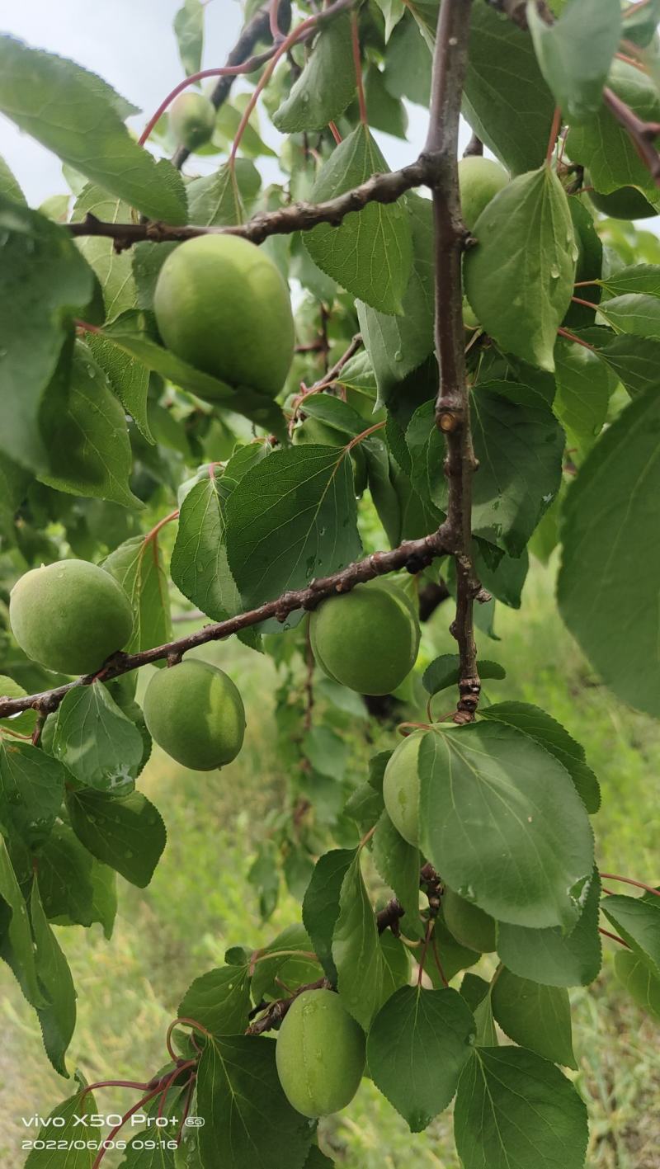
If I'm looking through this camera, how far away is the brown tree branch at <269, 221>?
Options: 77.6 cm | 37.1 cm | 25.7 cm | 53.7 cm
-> 25.7 cm
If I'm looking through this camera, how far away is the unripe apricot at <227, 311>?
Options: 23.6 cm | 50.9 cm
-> 23.6 cm
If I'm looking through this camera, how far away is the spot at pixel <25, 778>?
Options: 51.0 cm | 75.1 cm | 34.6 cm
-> 34.6 cm
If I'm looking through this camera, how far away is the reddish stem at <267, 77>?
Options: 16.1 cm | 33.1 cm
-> 33.1 cm
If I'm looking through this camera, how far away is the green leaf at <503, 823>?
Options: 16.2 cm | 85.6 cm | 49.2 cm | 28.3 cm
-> 28.3 cm
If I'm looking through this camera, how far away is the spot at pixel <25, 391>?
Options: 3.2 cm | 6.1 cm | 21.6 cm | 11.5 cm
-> 21.6 cm
